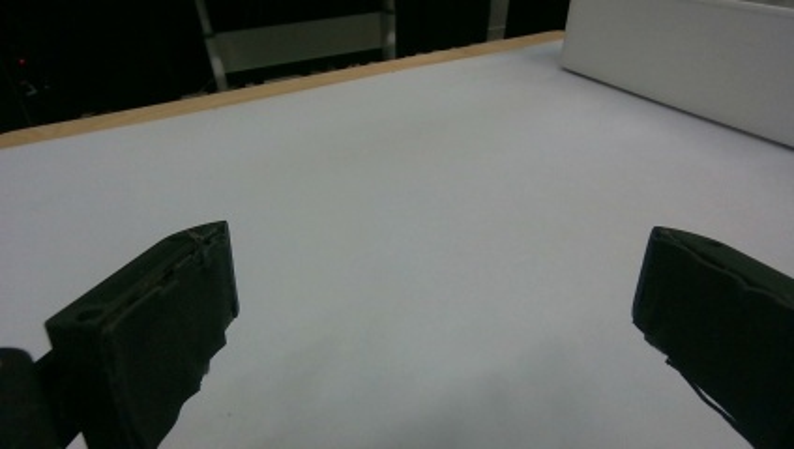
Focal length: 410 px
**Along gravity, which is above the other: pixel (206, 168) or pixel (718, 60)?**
pixel (718, 60)

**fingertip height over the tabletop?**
80 mm

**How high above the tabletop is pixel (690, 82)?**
30 mm

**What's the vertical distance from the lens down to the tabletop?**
157 mm

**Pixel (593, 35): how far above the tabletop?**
47 mm

